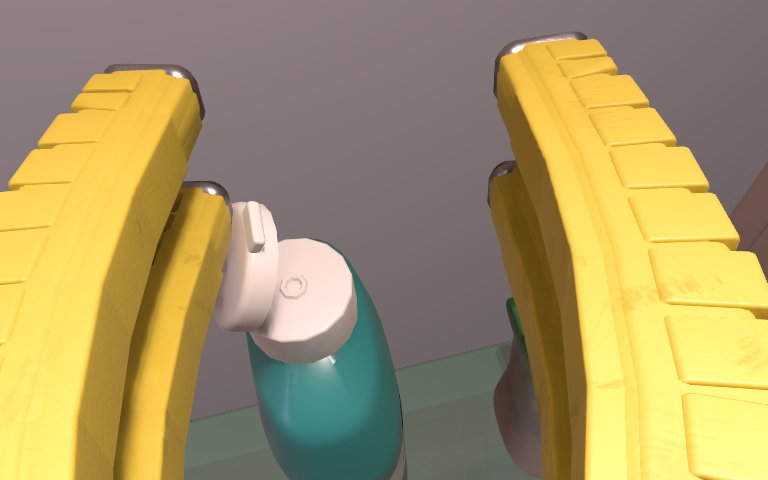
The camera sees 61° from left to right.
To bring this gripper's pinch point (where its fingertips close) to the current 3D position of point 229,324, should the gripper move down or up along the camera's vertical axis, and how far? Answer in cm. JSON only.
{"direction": "down", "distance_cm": 3.9}

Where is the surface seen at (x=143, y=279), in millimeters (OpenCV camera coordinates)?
(-38, 6, 104)

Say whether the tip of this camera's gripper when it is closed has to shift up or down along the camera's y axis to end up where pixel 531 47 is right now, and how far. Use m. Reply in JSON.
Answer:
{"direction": "up", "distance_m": 0.018}

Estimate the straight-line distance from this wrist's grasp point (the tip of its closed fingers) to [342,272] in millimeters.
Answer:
43

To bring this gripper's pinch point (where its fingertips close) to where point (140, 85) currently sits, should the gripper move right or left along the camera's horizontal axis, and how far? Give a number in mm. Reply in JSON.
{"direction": "left", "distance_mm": 41}

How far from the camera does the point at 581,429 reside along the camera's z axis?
0.071 meters

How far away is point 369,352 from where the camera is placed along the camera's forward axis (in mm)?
192

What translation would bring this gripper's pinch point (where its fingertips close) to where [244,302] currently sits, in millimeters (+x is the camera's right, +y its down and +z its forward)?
(-25, 34, 3)

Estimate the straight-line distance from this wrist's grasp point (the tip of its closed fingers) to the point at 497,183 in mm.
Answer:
33

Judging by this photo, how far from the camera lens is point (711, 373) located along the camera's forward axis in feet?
0.229

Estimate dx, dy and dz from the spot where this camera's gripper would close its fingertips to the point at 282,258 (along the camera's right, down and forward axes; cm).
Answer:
(-2.1, 2.5, 3.6)

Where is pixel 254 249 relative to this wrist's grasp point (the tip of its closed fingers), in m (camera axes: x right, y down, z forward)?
(-0.022, 0.022, 0.001)

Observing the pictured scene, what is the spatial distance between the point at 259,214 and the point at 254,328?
0.028 meters

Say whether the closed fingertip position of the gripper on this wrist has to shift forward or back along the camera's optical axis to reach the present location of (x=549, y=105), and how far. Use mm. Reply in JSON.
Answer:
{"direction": "back", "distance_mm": 32}

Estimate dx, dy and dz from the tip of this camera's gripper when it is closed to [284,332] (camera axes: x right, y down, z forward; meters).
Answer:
(-0.019, 0.043, 0.024)

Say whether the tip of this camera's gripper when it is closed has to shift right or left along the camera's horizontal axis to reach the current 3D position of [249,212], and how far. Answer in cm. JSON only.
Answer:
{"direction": "left", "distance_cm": 2.4}

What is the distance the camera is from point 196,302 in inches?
5.14

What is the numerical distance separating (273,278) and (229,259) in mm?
15

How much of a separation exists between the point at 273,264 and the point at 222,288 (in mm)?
19

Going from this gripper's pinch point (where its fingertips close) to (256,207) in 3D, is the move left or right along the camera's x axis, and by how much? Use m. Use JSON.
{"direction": "left", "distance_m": 0.022}
